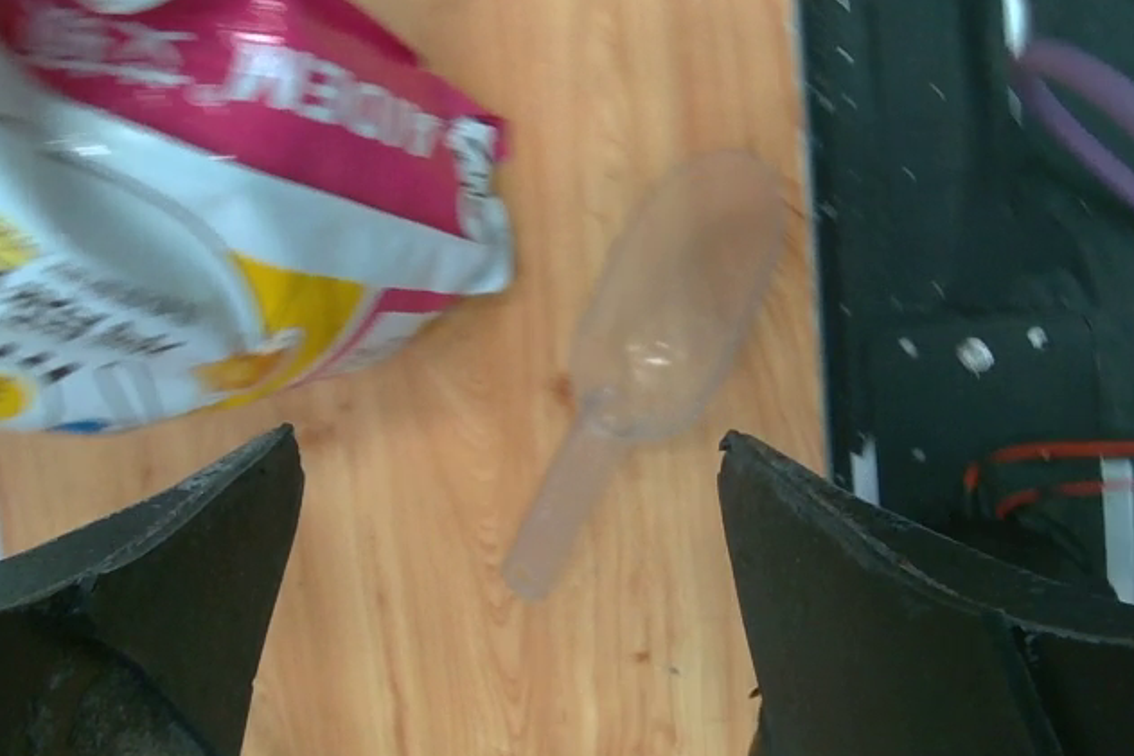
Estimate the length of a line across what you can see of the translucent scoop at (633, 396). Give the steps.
Real size: about 22.7 cm
Endpoints: (547, 593), (739, 154)
Size in pixels = sqrt((739 - 547)^2 + (593 - 154)^2) = 479 px
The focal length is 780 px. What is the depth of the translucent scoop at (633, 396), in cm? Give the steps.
Distance from the camera = focal length * real size / size in pixels = 780 * 22.7 / 479 = 37.0 cm
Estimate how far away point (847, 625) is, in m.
0.09
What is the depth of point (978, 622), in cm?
6.9
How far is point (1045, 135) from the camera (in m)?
0.26
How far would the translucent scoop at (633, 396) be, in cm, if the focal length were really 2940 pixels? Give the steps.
Distance from the camera = focal length * real size / size in pixels = 2940 * 22.7 / 479 = 139.3 cm
